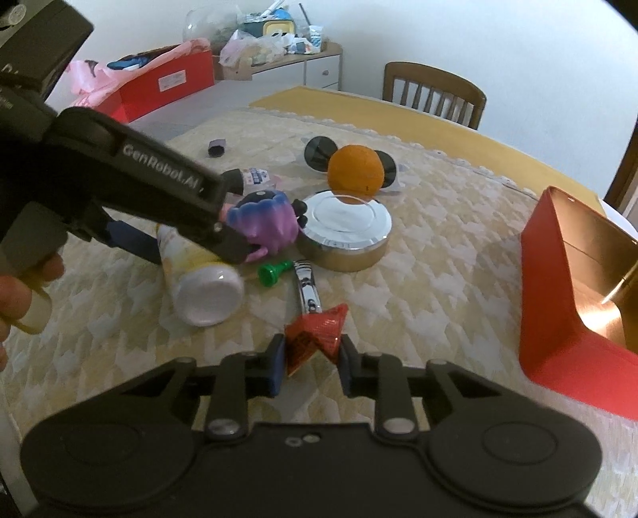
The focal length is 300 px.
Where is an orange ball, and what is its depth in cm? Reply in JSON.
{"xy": [355, 169], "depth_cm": 24.3}
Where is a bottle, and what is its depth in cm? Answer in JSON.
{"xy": [207, 288], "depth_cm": 15.8}
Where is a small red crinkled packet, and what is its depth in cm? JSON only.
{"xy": [311, 333], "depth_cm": 13.0}
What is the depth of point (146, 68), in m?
0.41
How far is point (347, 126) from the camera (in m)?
0.40
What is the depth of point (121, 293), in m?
0.20
